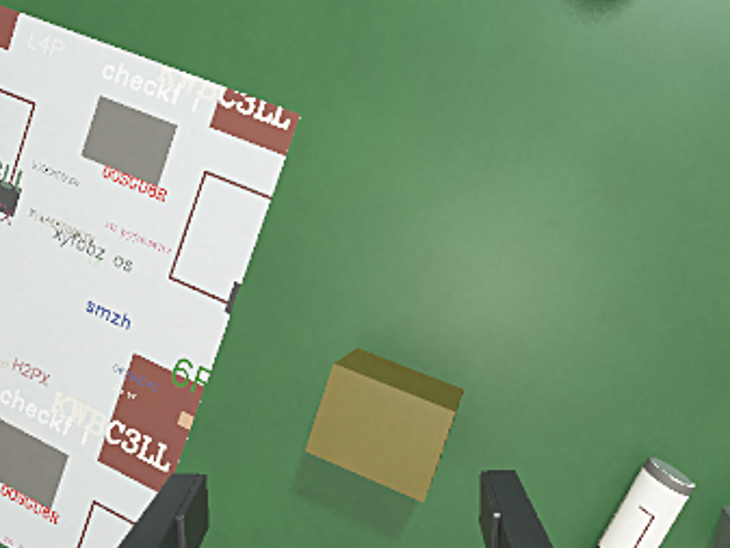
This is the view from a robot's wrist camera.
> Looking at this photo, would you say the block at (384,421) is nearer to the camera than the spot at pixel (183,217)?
Yes.
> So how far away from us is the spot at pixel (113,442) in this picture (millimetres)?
352 mm.
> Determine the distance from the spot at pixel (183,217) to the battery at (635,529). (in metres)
0.269 m.
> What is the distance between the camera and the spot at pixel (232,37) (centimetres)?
31.7 cm.
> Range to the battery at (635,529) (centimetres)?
26.1 cm.
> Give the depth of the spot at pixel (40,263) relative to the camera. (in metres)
0.357 m.
